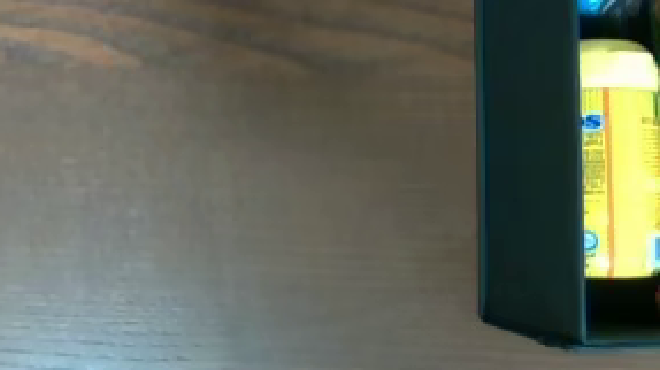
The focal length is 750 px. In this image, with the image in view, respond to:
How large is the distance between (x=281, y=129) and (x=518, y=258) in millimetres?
113

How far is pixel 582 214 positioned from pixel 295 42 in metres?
0.14

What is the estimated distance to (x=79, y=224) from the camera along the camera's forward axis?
0.31 meters

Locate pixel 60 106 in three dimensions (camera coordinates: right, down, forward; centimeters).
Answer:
(-11.7, -3.4, 31.4)

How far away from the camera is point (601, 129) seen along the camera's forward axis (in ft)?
0.96

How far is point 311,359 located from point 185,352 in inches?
2.18

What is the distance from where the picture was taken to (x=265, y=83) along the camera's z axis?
0.33m

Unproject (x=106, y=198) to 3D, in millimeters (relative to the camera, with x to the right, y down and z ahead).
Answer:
(-97, 6, 315)

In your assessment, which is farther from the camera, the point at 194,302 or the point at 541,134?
the point at 194,302

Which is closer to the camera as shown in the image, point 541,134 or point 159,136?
point 541,134

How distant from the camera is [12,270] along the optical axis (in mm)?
306

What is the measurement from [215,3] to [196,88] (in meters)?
0.04

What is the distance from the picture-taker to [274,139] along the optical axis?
1.086 feet

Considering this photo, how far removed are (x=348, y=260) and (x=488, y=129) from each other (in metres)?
0.09

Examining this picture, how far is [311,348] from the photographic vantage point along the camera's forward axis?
32.8 centimetres

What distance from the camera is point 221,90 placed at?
1.076 ft

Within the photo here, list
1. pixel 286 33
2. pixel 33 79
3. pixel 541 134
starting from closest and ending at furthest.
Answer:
pixel 541 134 < pixel 33 79 < pixel 286 33

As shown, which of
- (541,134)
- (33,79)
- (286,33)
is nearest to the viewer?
(541,134)

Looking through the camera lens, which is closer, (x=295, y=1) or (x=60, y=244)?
(x=60, y=244)

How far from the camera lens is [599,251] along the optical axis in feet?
0.96

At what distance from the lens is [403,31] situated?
1.133ft

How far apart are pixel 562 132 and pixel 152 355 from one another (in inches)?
7.38

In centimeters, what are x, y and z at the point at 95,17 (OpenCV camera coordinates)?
(-10.3, -7.4, 31.9)
